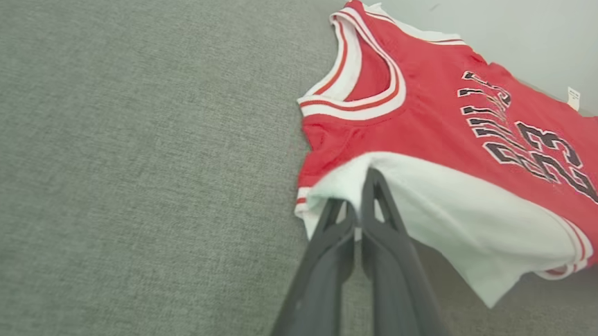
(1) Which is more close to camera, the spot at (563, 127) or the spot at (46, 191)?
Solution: The spot at (46, 191).
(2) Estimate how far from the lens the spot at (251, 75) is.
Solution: 236 millimetres.
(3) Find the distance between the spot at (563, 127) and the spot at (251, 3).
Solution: 368 millimetres.
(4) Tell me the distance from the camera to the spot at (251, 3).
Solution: 302 millimetres.
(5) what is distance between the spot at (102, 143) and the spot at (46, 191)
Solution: 32 millimetres.
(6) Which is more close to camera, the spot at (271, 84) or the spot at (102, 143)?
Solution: The spot at (102, 143).
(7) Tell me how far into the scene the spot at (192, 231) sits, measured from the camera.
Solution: 166 millimetres.
